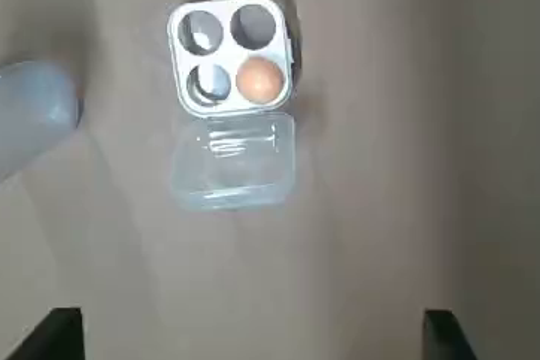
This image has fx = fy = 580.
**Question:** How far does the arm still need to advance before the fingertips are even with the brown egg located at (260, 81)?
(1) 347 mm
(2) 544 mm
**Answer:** 1

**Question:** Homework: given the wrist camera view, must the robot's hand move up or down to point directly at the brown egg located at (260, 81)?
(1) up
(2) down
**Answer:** 1

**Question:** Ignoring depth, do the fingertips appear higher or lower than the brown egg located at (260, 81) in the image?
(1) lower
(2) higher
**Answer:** 1

